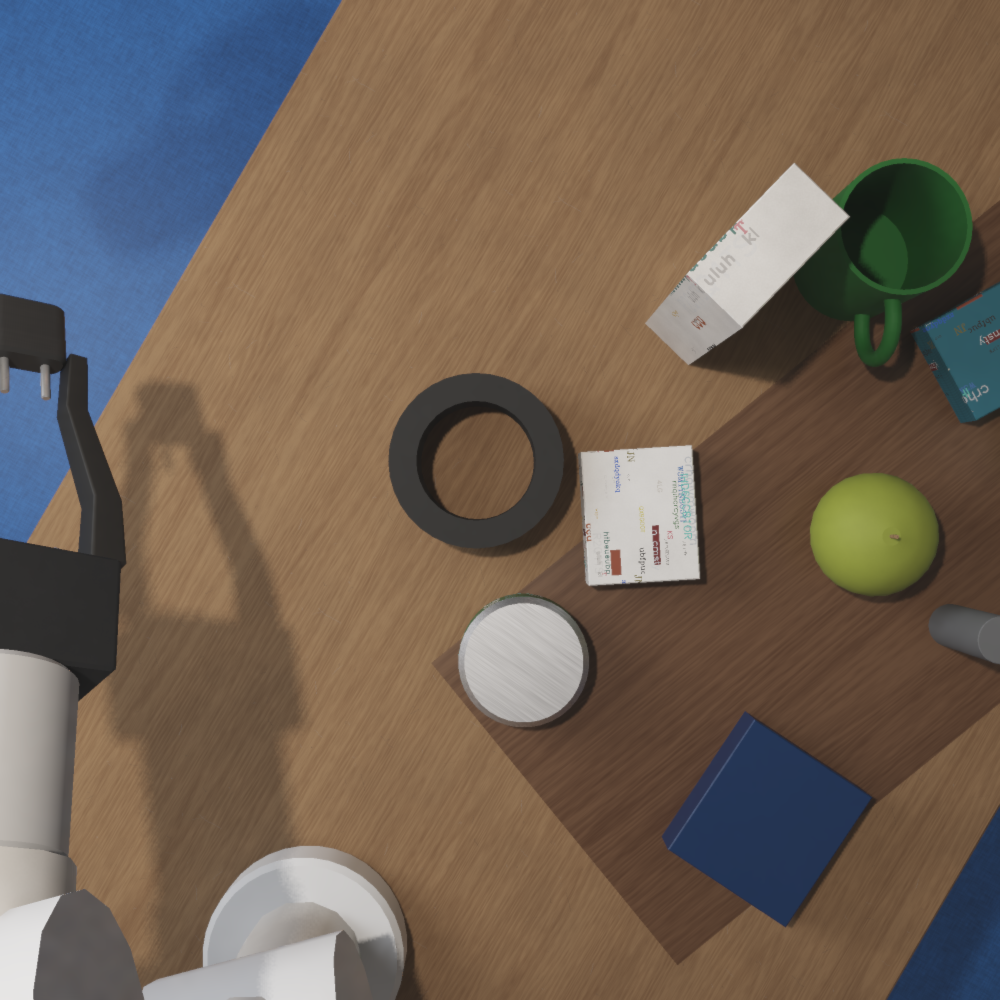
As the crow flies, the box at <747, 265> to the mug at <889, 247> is 22.8 centimeters.
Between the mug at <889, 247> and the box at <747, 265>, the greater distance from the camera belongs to the mug.
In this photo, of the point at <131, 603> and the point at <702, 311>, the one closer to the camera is the point at <702, 311>.
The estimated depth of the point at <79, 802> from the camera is 82.3 centimeters.
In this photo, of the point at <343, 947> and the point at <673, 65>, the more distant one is the point at <673, 65>.
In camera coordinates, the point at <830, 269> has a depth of 74.4 centimeters.
